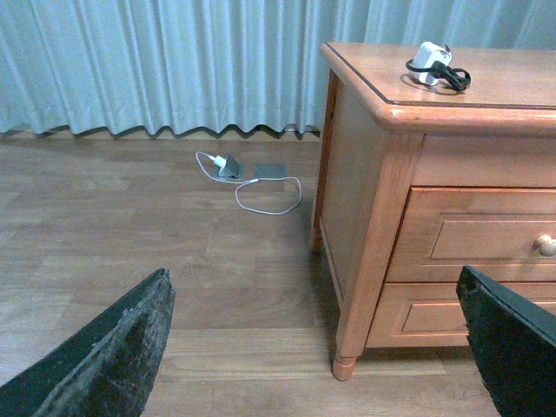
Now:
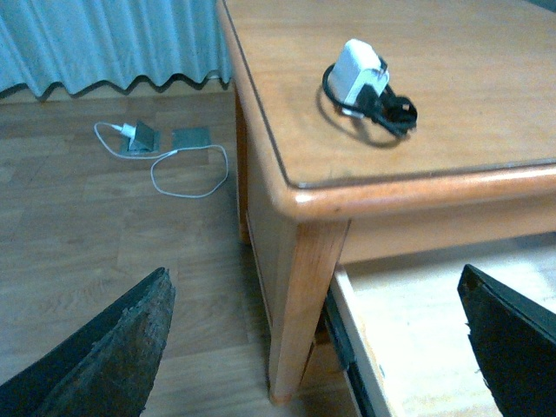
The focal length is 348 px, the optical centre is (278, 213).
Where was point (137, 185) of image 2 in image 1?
[224, 201]
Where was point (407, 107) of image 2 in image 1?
[463, 74]
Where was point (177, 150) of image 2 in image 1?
[258, 179]
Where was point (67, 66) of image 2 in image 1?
[177, 113]
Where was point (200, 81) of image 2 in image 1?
[279, 130]
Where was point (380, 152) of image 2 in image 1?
[445, 96]
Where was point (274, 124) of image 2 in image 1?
[374, 84]
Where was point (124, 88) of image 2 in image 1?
[218, 132]
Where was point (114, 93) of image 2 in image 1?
[208, 136]
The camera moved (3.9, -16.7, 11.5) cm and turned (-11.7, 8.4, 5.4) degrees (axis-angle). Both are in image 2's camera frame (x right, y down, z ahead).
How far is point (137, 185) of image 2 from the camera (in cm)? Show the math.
Same point in image 1: (224, 201)
Lens distortion: small
Without the rotation = (224, 201) rotated by (11.7, -8.4, -5.4) degrees = (163, 135)
Shift in y = 135 - 185 = -50 px
Pixels from centre = 135 - 213 = -78 px
Depth = (focal length * move down - pixels from centre * move ahead) / shift = (348 * (-16.7) - (-78) * 11.5) / (-50) = (-5811.6 - (-897)) / (-50) = -4914.6 / (-50) = 98.3 cm
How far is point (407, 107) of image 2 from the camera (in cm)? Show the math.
Same point in image 1: (463, 74)
Lens distortion: small
Without the rotation = (463, 74) rotated by (11.7, -8.4, -5.4) degrees = (401, -20)
Shift in y = -20 - 107 = -127 px
Pixels from centre = -20 - 213 = -233 px
Depth = (focal length * move down - pixels from centre * move ahead) / shift = (348 * (-16.7) - (-233) * 11.5) / (-127) = (-5811.6 - (-2679.5)) / (-127) = -3132.1 / (-127) = 24.7 cm
